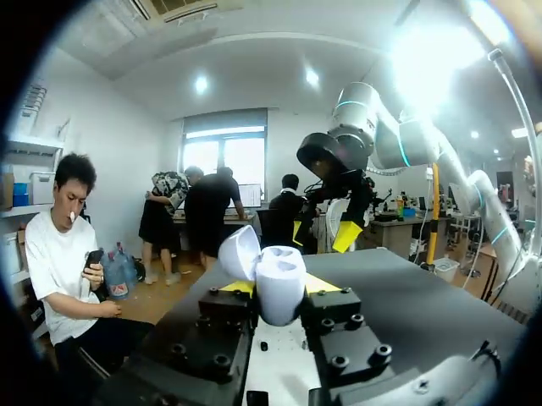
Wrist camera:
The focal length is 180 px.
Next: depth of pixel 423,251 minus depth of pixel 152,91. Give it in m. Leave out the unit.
-0.36
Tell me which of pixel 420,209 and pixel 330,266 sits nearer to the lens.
pixel 330,266
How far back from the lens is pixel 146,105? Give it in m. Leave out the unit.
1.94
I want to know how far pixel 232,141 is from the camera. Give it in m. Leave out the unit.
2.98
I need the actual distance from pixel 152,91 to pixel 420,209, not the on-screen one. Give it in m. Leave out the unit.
4.73
